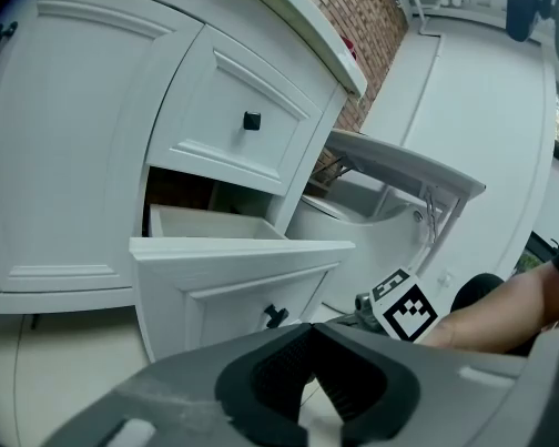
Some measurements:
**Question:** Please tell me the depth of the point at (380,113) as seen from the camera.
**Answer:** 101.1 centimeters.

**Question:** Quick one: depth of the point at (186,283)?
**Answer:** 9.9 centimeters.

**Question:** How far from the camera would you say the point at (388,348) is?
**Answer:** 5.2 centimeters.

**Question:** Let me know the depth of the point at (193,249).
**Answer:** 9.7 centimeters.

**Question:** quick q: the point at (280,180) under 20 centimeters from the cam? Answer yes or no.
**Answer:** No.

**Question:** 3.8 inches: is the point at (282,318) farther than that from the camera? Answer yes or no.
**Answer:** Yes.

